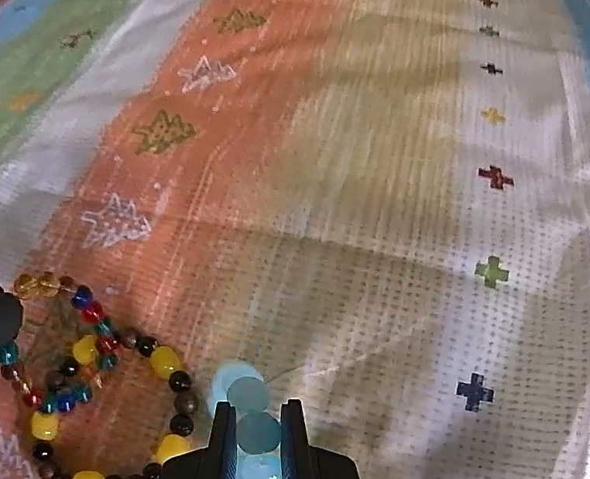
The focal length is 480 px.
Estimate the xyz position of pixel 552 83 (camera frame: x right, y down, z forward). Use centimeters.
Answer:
(18.4, -11.8, 29.4)

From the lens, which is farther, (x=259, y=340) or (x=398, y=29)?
(x=398, y=29)

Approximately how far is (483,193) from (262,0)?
0.826 feet

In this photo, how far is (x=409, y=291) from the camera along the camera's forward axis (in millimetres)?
205

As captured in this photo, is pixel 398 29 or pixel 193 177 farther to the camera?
pixel 398 29

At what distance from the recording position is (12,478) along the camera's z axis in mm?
162

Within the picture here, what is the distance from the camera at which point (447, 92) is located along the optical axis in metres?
0.284

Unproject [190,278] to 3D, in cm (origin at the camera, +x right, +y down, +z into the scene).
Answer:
(-4.9, 1.8, 22.0)

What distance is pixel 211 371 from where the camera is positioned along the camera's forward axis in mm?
192

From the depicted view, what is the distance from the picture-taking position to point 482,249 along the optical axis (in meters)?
0.214

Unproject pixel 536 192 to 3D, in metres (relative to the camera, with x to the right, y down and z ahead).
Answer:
(0.130, -0.029, 0.234)

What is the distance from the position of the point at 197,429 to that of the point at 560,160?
0.245 meters

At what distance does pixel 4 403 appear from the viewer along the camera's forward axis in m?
0.182

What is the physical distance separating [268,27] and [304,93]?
3.55 inches

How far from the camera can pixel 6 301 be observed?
13.5 cm

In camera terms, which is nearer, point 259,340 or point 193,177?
point 259,340

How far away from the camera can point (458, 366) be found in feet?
0.604

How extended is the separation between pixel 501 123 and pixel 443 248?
108mm

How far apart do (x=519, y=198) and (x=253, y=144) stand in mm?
148

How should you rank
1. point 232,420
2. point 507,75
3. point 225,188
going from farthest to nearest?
point 507,75 > point 225,188 > point 232,420

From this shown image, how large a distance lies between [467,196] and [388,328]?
0.086 meters

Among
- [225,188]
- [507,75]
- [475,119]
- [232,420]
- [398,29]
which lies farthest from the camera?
[398,29]

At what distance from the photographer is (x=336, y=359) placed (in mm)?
190
